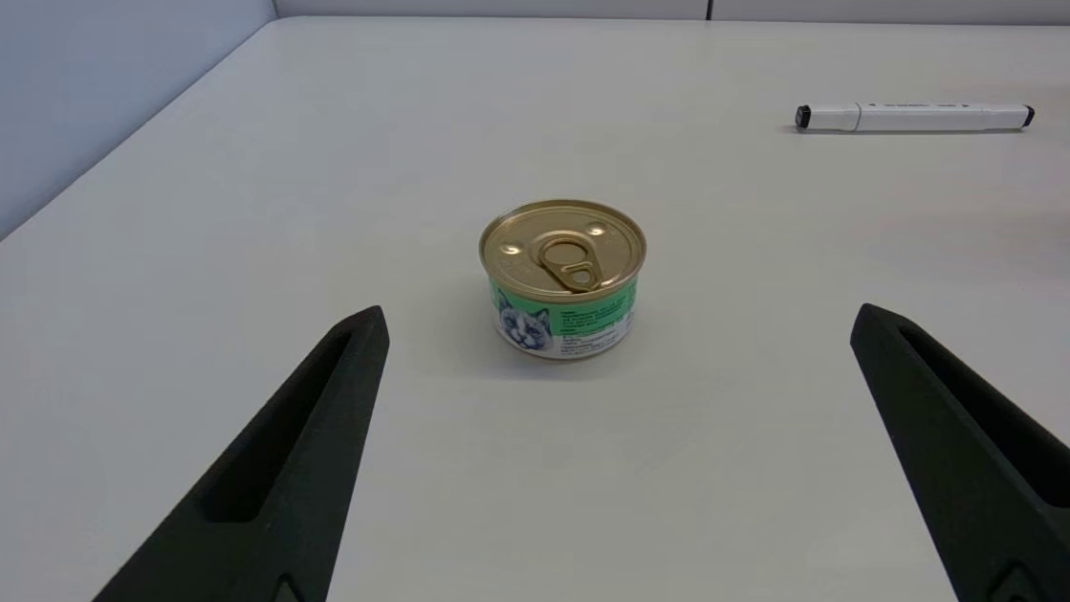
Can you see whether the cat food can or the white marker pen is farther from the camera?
In terms of distance to the camera, between the cat food can and the white marker pen the larger belongs to the white marker pen.
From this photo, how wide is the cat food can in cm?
The width of the cat food can is 5.4 cm.
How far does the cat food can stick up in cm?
In this pose, the height of the cat food can is 3.5 cm.
